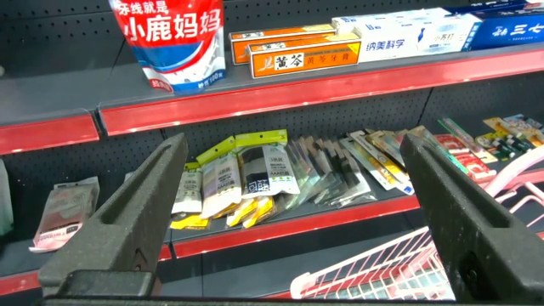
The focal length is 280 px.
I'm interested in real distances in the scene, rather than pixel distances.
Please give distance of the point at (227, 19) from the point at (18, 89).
Roughly 41.6cm in a straight line.
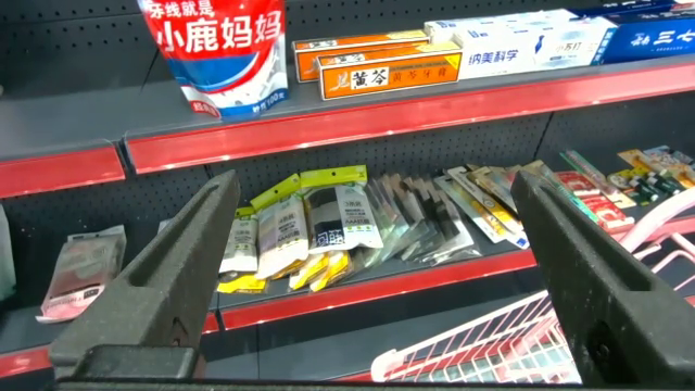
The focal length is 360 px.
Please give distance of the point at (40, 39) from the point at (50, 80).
Roughly 9.7cm in a straight line.
